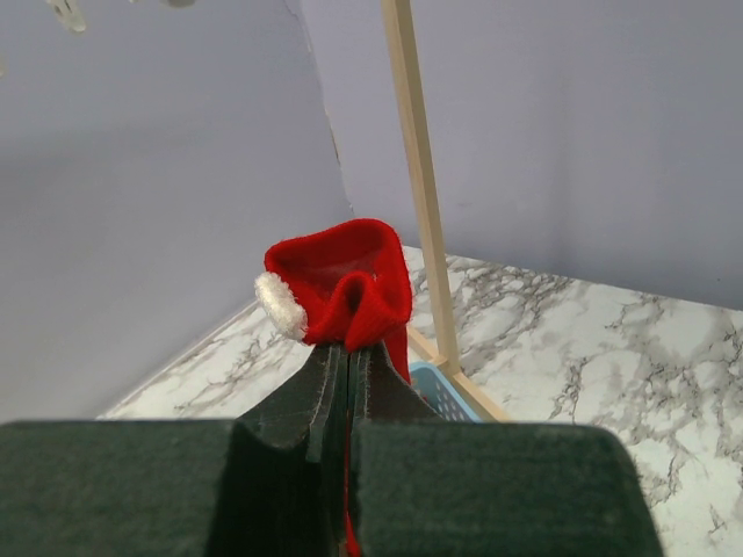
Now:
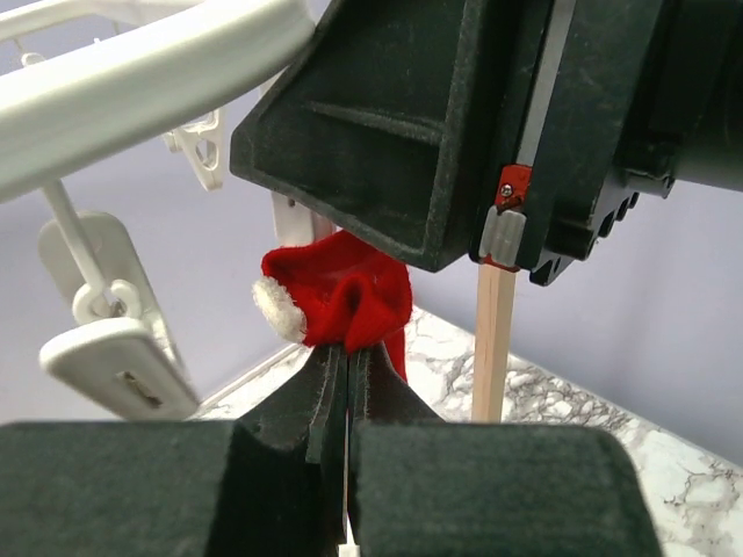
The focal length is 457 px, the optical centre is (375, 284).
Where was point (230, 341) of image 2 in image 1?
[216, 283]
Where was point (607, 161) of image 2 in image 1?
moved
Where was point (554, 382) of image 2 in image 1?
[507, 269]
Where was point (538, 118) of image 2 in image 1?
out of view
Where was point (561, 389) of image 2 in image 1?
[513, 272]
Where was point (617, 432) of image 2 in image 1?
[562, 291]
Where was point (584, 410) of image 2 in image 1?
[534, 282]
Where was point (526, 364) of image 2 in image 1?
[482, 262]
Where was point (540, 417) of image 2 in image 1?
[497, 294]
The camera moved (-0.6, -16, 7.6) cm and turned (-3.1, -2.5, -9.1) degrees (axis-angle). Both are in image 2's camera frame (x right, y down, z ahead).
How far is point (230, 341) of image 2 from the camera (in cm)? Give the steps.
Same point in image 1: (216, 283)
Lens distortion: small
Without the rotation = (216, 283) rotated by (3.1, 2.5, 9.1) degrees = (242, 235)
Disparity in y = 235 − 341 = -106 px
Pixels from centre = 235 − 284 = -49 px
Depth = (focal length × move down − pixels from centre × move ahead) / disparity = (457 × (-16) − (-49) × 7.6) / (-106) = (-7312 − (-372.4)) / (-106) = -6939.6 / (-106) = 65.5 cm
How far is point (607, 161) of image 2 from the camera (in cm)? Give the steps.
Same point in image 1: it moved, so can't triangulate
Depth ≈ 6.5 cm
